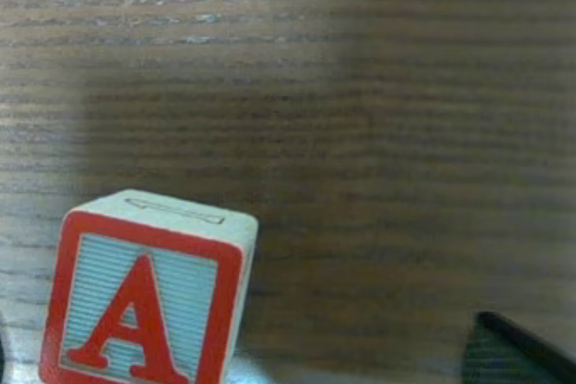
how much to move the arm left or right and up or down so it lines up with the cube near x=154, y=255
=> 11 mm to the left and 20 mm up to line up with the cube.
